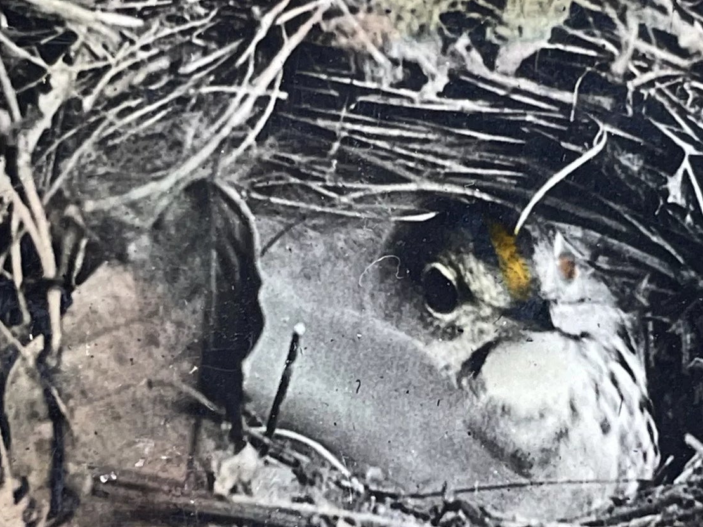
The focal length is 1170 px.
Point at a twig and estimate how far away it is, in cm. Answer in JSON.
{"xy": [283, 380], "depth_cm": 23.2}
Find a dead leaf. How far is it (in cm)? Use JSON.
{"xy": [538, 3], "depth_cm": 23.2}
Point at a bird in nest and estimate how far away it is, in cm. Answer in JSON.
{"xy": [460, 361], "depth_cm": 23.3}
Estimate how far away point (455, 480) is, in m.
0.233
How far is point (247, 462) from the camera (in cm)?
23.1
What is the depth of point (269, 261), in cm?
23.1
